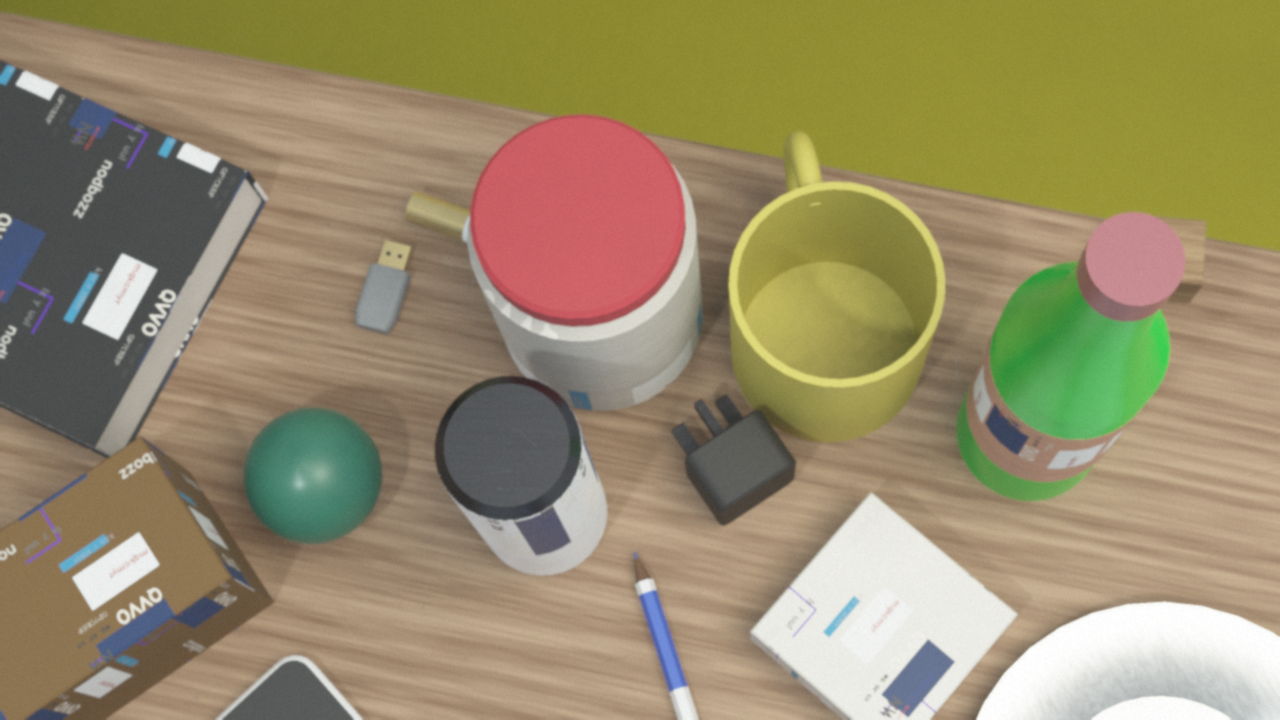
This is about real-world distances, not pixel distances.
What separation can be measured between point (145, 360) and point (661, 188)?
9.82 inches

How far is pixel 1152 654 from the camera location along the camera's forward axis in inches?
30.06

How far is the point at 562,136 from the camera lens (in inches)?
27.72

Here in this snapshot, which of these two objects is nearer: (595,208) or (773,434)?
(595,208)

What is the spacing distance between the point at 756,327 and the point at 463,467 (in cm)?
18.9

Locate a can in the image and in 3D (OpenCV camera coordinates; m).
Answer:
(522, 474), at (-0.042, 0.040, 0.671)

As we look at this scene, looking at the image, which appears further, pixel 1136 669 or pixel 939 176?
pixel 939 176

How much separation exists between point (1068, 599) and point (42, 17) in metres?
1.216

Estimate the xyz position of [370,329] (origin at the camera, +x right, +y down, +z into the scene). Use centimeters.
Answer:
(-11.7, -1.3, 82.5)

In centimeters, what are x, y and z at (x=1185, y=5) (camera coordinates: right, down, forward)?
(46.8, -30.4, 162.9)

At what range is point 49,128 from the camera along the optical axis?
82.5 centimetres

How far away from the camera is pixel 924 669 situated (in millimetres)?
752

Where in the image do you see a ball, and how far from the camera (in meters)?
(312,475), 0.756 meters

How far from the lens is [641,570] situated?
2.587 feet

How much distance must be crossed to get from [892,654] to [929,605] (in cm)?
2.5

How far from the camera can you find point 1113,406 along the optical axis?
653mm

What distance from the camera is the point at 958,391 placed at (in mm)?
808

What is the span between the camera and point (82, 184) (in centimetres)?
81.7
